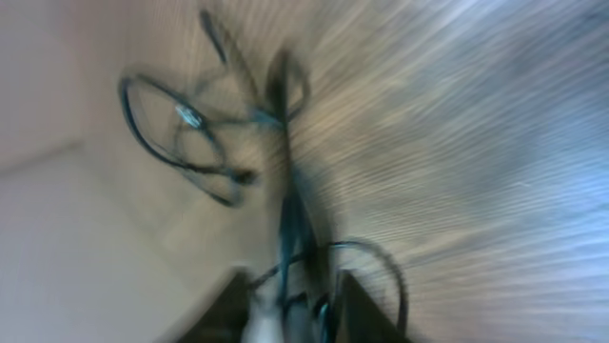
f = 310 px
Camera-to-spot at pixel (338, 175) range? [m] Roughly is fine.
0.27

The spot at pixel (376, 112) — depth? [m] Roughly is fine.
0.22

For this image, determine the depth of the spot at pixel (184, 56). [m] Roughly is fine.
0.33

